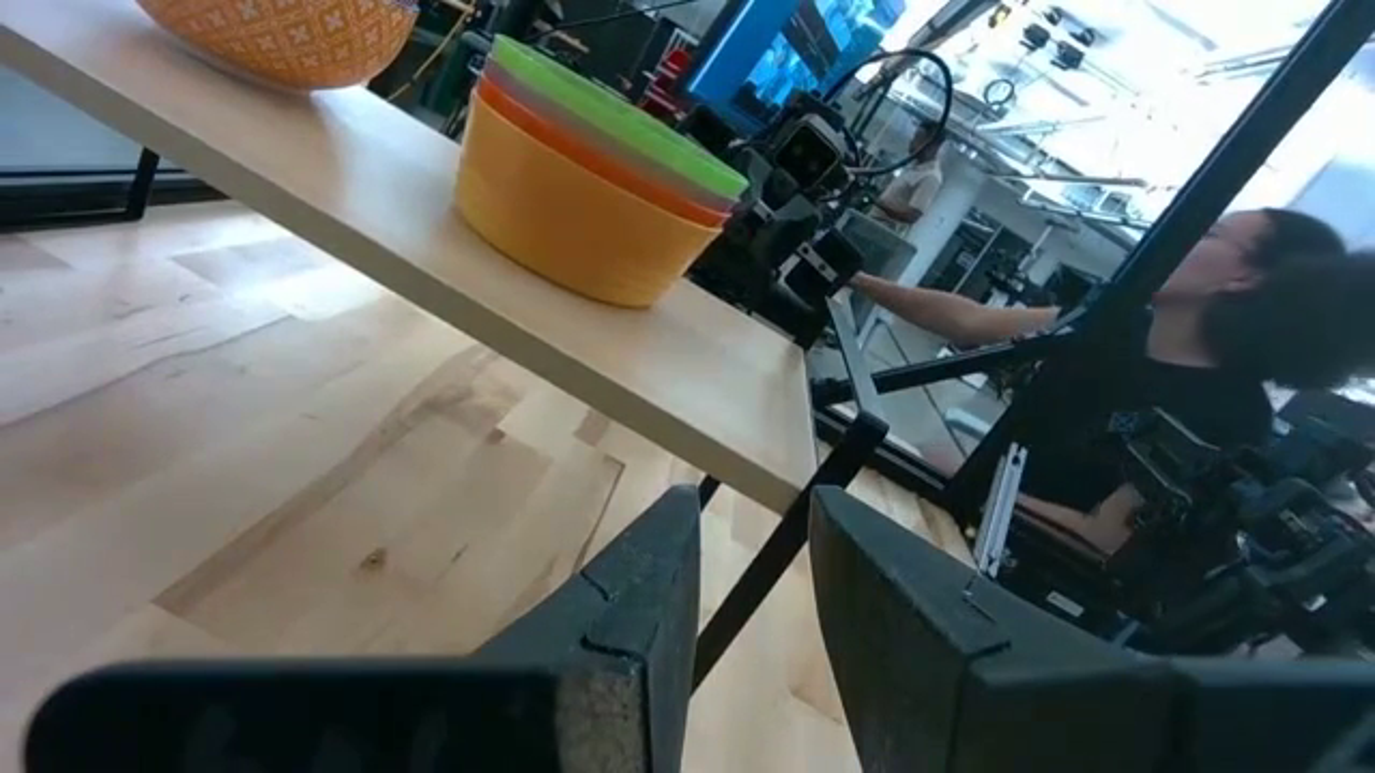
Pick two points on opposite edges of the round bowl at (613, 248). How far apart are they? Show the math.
Actual size ~ 9.5 cm
Opposite edges: (462, 158), (677, 279)
Apparent size = sqrt((677 - 462)**2 + (279 - 158)**2) = 247 px
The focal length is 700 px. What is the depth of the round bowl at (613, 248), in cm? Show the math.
Depth = focal length * actual size / apparent size = 700 * 9.5 / 247 = 26.9 cm
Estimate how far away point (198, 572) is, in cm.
25.8
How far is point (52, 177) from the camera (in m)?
0.399
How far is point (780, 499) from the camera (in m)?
0.214
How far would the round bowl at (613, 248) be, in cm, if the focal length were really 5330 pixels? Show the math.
Depth = focal length * actual size / apparent size = 5330 * 9.5 / 247 = 205.0 cm
